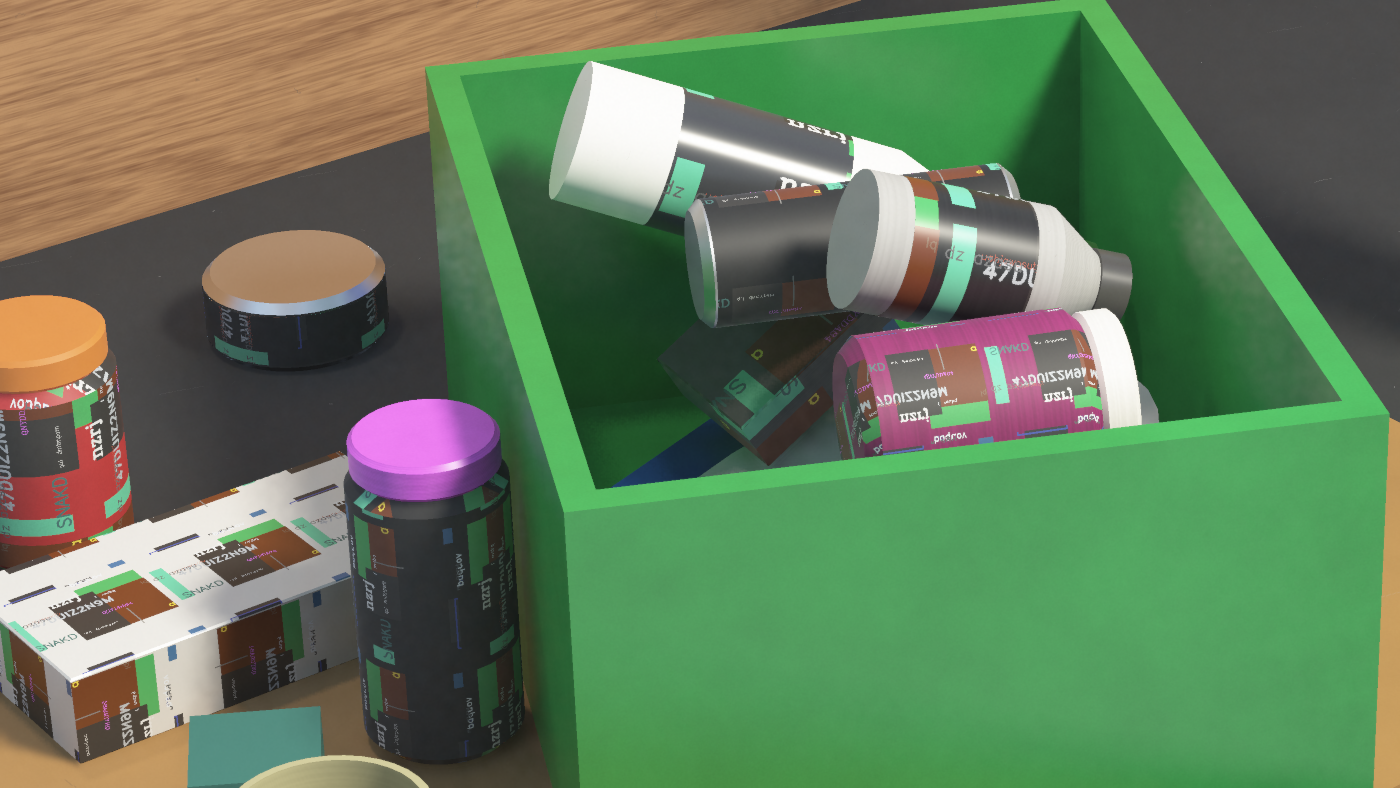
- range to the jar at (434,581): 1.64 m
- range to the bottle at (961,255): 1.68 m
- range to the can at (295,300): 1.98 m
